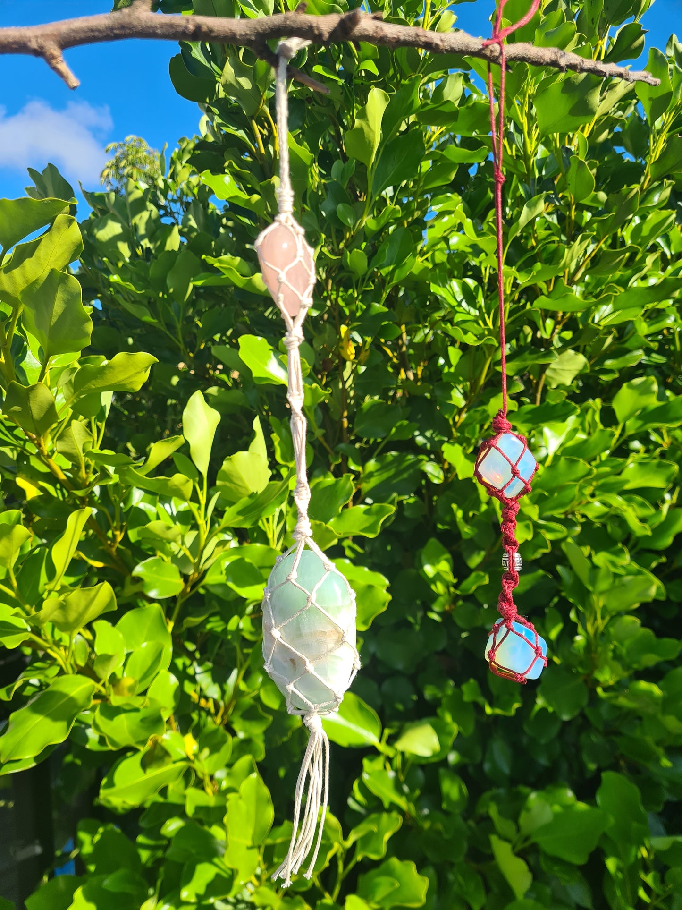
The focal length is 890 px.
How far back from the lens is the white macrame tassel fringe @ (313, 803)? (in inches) approximately 10.5 inches
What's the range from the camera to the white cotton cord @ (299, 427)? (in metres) approximately 0.255 metres
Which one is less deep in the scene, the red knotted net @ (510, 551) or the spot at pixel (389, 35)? the spot at pixel (389, 35)
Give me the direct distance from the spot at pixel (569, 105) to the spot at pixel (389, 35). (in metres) approximately 0.121 metres
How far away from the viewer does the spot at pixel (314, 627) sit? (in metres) approximately 0.258 metres
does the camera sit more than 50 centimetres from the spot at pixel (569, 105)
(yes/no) no
